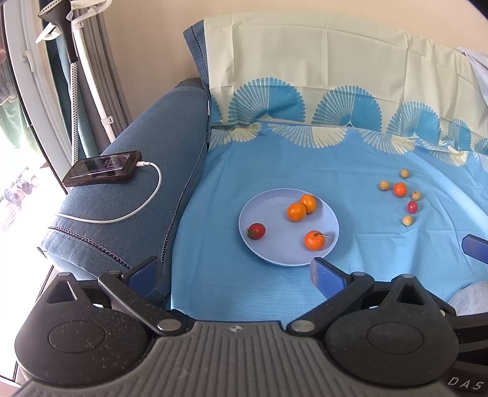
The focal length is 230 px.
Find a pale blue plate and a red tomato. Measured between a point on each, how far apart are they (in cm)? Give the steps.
Pale blue plate: at (274, 253), depth ≈ 38.8 cm
Red tomato: at (256, 230), depth ≈ 40.3 cm
Difference across the image ≈ 5.1 cm
Depth difference = 40.3 - 38.8 = 1.5 cm
Distance = √(difference across the image² + depth difference²) = √(5.1² + 1.5²) = 5.3 cm
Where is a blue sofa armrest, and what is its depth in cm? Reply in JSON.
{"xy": [146, 170], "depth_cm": 35.7}
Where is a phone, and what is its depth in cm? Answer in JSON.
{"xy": [102, 169], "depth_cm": 33.6}
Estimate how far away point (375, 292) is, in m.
0.076
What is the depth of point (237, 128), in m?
0.706
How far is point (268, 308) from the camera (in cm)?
32.3
